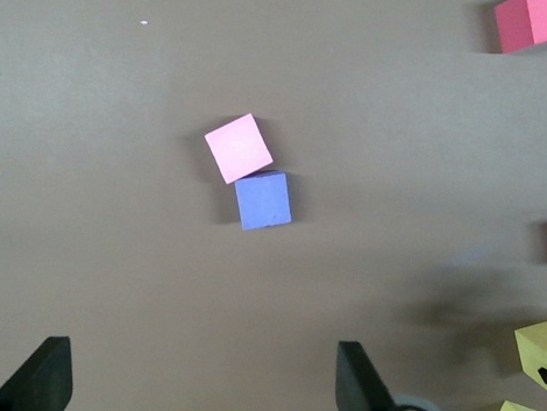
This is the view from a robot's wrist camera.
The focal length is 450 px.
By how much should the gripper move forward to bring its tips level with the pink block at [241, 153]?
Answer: About 36.4cm, forward only.
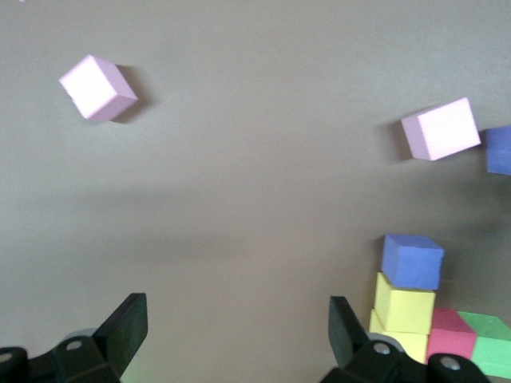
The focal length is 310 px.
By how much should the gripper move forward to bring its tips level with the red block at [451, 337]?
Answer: About 25.1cm, forward only.
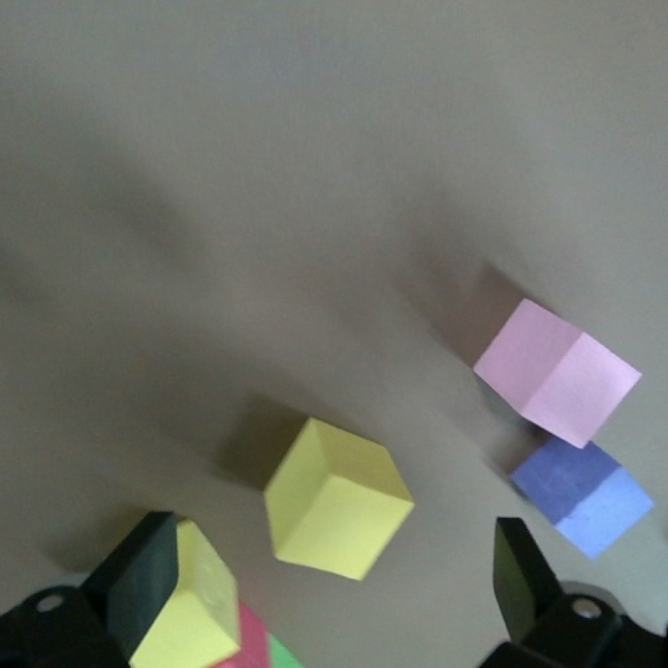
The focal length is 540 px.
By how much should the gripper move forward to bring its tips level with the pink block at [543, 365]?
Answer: About 15.3cm, forward only.
